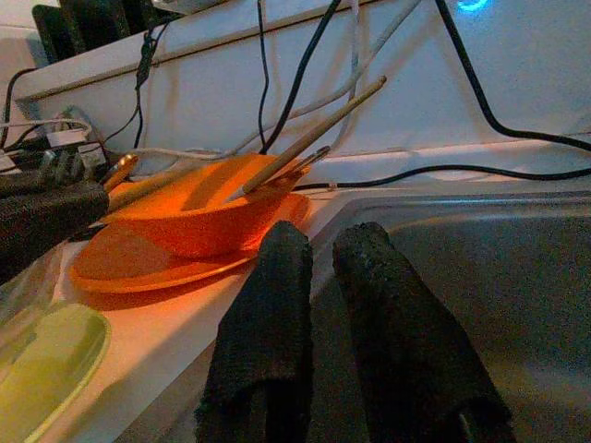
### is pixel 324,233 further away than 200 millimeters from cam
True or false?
true

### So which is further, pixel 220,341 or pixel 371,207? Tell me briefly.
That's pixel 371,207.

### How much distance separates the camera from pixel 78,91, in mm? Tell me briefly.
About 606 millimeters from the camera.

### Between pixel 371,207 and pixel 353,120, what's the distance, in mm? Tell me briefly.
Around 117 millimeters, point to point.

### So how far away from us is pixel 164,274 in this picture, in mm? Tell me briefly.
Depth: 268 millimeters.

